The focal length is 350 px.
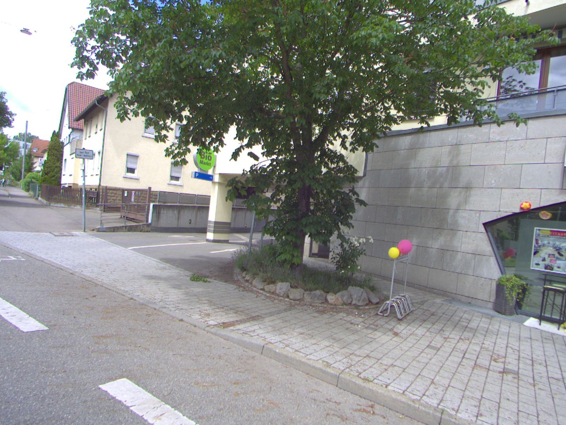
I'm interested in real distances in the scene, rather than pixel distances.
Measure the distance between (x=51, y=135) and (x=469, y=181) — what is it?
41.8 meters

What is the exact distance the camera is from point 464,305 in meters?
7.86

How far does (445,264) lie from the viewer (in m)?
8.78

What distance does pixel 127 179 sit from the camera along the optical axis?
2538 centimetres

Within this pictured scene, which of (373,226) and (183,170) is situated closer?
(373,226)

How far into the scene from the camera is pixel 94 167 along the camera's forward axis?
26.8 metres

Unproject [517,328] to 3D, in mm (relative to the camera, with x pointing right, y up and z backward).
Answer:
(4387, -2090, -6454)

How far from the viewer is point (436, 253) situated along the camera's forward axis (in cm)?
896

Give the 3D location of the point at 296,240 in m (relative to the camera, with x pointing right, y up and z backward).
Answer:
(0.27, -0.55, -7.10)

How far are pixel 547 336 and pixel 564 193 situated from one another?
2.88 metres

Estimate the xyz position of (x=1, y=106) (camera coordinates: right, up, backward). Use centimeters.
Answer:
(-1552, 561, -1946)

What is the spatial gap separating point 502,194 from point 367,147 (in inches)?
155

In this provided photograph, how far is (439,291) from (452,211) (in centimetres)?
197

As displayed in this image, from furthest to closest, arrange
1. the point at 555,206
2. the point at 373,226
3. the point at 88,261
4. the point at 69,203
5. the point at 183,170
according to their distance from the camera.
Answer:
the point at 183,170 > the point at 69,203 > the point at 373,226 > the point at 88,261 > the point at 555,206

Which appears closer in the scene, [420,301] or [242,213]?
[420,301]

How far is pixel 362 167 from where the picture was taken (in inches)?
439

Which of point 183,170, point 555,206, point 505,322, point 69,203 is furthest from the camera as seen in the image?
point 183,170

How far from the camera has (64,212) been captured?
816 inches

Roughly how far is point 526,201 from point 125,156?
2447cm

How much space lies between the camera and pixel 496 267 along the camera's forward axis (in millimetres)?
7923

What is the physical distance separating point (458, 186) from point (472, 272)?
6.70 feet

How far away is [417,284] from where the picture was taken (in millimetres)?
9321
